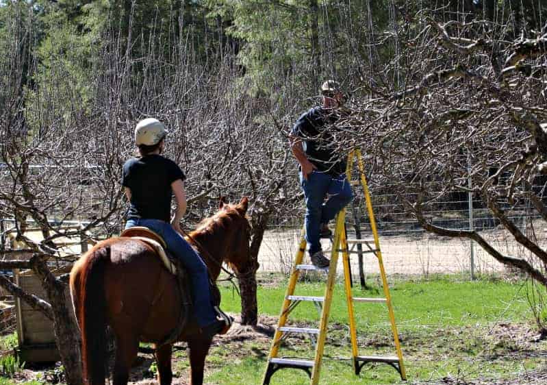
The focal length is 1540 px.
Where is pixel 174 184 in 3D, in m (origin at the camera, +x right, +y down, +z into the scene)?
(-0.87, -0.07, 13.44)

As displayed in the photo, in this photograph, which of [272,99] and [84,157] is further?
[272,99]

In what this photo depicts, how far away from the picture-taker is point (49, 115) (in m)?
21.8

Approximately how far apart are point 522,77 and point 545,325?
10163mm

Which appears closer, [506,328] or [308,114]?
[308,114]

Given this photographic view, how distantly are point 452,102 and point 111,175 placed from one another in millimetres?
5266

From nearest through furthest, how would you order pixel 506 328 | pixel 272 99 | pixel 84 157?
pixel 84 157 < pixel 506 328 < pixel 272 99

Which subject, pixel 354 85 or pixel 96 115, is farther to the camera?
pixel 96 115

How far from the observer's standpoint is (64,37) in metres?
30.6

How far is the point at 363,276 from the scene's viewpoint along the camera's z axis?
33.7 m

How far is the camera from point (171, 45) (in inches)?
1558

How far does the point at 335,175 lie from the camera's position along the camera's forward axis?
684 inches

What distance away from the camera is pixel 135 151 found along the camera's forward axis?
19022 mm

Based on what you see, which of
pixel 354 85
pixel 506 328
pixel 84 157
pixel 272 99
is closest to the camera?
pixel 354 85

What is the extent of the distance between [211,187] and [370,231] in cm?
2459

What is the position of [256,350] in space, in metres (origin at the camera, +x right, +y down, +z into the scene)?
(-0.25, 2.29, 22.34)

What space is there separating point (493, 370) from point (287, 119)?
26.9 ft

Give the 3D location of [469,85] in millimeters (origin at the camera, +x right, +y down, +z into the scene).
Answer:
(1514, -829, 11894)

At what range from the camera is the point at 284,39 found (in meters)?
29.8

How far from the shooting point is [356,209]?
3364 cm

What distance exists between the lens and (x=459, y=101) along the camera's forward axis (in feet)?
40.6

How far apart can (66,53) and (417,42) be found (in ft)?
60.4

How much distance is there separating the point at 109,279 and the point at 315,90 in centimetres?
1250
